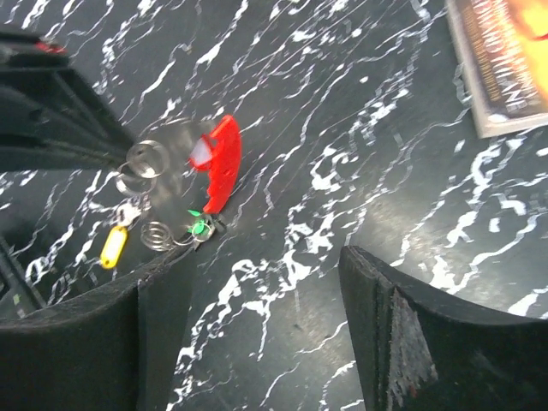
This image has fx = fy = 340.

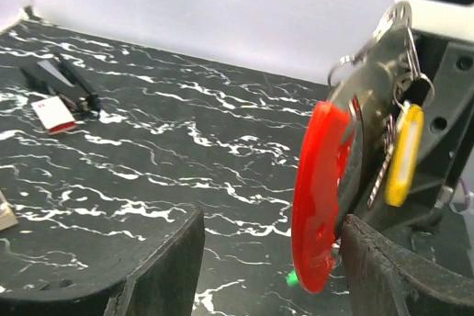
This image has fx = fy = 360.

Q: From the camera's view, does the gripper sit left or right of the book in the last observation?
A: right
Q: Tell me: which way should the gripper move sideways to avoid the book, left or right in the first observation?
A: left
